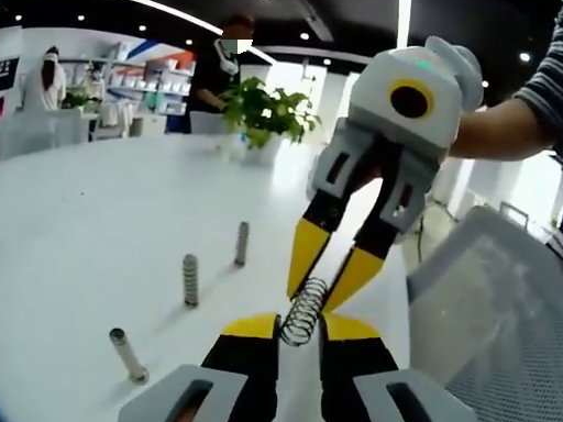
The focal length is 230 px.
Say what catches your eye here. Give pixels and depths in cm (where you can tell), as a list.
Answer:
- mesh chair (506,330)
- plant (265,114): 79.5 cm

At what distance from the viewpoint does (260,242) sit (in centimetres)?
35.2

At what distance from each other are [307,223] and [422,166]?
0.092 meters

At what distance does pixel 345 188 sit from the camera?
0.144 m

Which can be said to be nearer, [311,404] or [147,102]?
[311,404]

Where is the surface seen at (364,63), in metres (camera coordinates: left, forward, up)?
(-1.655, 3.902, 3.085)

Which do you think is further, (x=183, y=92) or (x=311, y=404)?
(x=183, y=92)

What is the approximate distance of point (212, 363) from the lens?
0.210ft

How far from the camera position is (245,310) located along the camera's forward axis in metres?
0.221

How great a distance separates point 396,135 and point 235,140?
2.519ft

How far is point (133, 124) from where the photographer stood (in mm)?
2399

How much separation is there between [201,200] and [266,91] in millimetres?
560

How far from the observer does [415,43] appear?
2580 millimetres

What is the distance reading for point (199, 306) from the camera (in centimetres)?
21.1

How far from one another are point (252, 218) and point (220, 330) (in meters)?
0.254

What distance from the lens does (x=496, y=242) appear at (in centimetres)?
20.6

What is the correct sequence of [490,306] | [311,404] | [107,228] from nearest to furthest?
[311,404] < [490,306] < [107,228]

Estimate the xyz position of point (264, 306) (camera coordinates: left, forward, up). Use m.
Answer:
(0.020, 0.233, -0.101)
